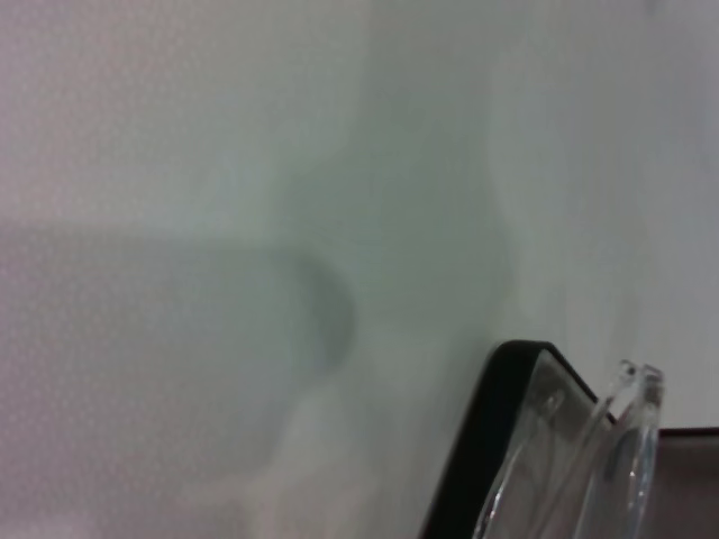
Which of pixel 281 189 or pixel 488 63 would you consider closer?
pixel 281 189

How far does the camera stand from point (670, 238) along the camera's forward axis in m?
0.292

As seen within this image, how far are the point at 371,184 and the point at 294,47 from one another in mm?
35

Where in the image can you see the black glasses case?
(476, 450)

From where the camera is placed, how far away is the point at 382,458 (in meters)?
0.163

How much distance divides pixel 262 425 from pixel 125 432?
2.9 cm

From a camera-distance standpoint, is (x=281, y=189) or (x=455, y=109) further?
(x=455, y=109)

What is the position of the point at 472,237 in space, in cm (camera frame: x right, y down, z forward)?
(2.9, -0.9, 18.7)

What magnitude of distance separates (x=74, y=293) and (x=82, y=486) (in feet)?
0.101

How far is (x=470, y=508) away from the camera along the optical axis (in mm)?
174

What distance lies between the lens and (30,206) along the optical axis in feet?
0.331

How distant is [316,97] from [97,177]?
0.167 feet

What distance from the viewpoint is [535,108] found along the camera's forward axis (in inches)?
8.19

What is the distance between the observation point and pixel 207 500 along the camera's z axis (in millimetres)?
127

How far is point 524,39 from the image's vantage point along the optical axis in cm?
20.1

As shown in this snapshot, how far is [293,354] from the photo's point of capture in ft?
0.461

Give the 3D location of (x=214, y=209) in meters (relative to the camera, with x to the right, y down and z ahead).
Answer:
(-0.028, -0.011, 0.124)

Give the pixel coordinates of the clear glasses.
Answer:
(612, 432)

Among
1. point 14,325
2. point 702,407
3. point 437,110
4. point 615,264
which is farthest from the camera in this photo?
point 702,407
